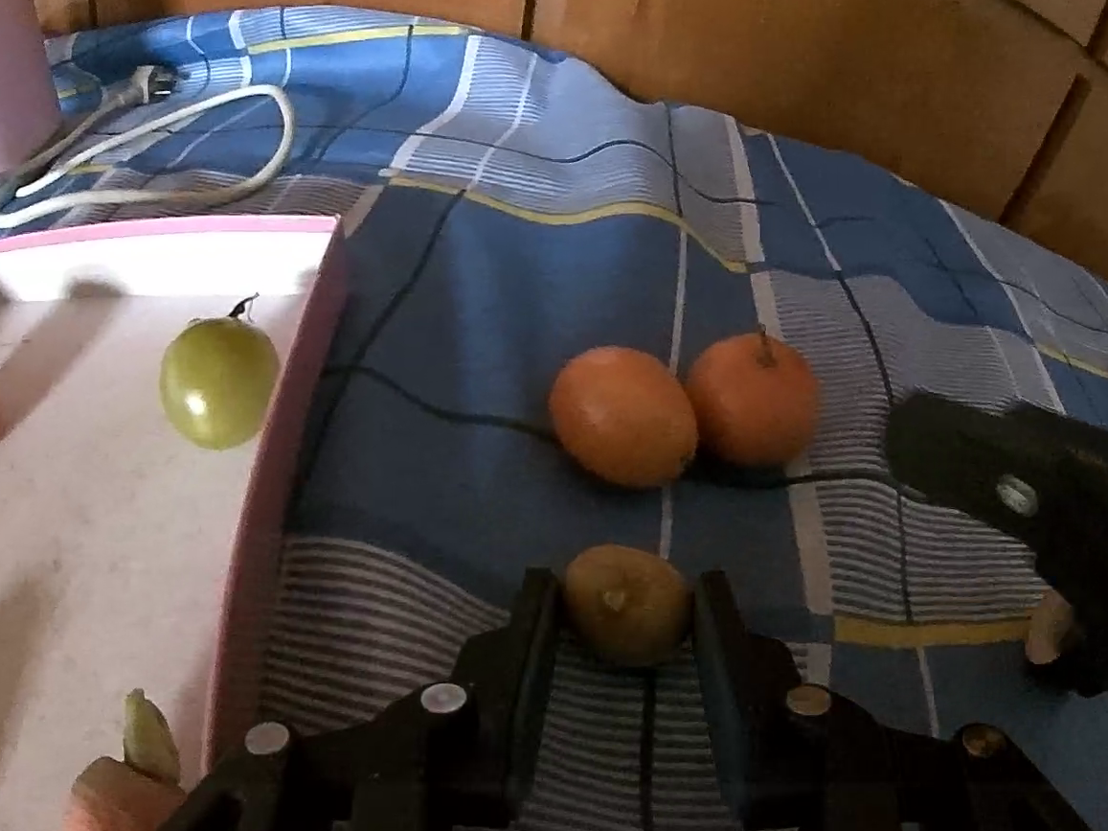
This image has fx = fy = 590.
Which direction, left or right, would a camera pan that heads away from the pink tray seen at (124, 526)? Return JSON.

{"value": "right"}

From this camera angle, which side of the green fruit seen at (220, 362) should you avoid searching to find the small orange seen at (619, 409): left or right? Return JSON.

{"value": "left"}

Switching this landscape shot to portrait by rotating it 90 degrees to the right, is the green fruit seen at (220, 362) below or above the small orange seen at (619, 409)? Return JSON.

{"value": "above"}

